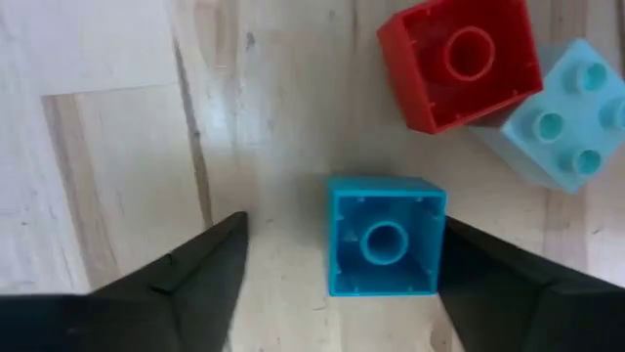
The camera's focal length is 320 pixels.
In the camera's image, would moving the light-blue brick located at (559, 117) straight to the left head it toward the red brick located at (459, 61)?
A) yes
B) no
Answer: A
If paper is unrolled rightward across the image from beyond both, which of the blue brick located at (383, 238) or the light-blue brick located at (559, 117) vanishes under it second?
A) the blue brick
B) the light-blue brick
Answer: B
Working up from the photo's lower edge, would the light-blue brick located at (559, 117) be met sooner than the red brick located at (459, 61)?
A) yes
B) no
Answer: A
